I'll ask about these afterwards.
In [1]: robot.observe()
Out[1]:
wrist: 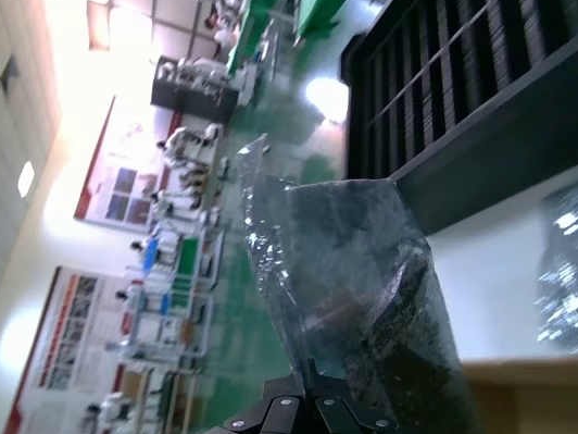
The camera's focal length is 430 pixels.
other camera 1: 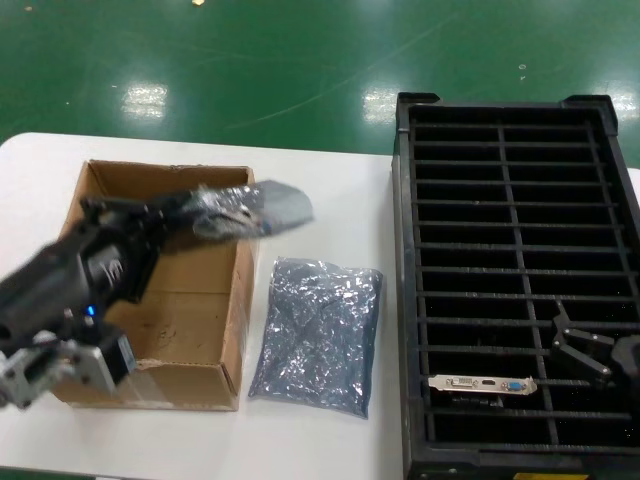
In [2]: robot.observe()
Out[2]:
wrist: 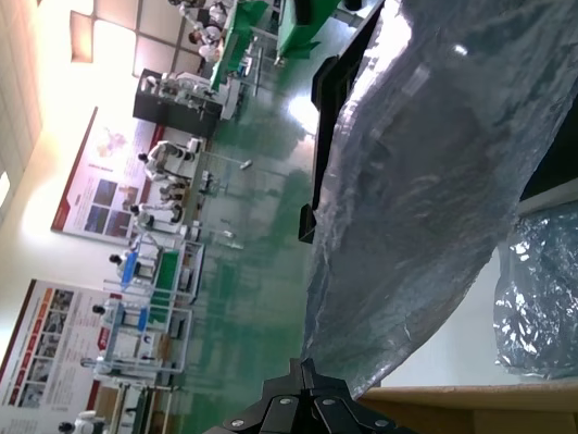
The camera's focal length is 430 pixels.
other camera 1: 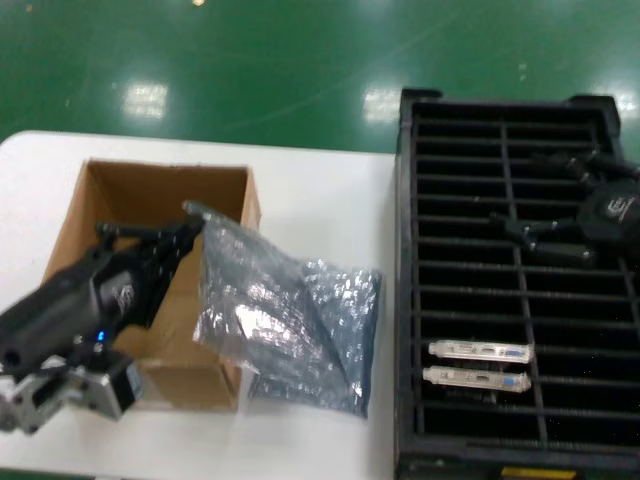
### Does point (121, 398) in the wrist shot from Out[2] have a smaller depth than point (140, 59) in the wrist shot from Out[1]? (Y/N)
Y

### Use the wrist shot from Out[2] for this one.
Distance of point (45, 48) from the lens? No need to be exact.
23 feet

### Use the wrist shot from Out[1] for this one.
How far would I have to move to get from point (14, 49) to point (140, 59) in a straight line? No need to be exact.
11 feet

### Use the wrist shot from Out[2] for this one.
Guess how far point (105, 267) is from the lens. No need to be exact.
25 feet

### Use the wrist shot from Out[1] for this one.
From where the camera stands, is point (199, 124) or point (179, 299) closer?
point (179, 299)

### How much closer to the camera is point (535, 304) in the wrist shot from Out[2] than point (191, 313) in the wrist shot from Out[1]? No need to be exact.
20 feet

